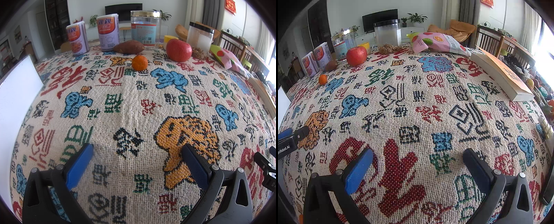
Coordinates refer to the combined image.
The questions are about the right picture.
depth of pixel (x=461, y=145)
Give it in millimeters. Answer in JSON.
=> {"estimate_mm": 113}
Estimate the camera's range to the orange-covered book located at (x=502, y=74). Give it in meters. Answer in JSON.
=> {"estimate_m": 0.172}
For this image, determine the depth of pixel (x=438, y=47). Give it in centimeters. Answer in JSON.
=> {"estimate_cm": 25.7}
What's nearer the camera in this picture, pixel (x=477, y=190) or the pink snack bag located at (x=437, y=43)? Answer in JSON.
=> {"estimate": "pixel (x=477, y=190)"}
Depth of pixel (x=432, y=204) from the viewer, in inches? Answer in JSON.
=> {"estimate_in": 3.0}
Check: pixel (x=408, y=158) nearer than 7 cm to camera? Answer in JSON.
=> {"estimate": false}
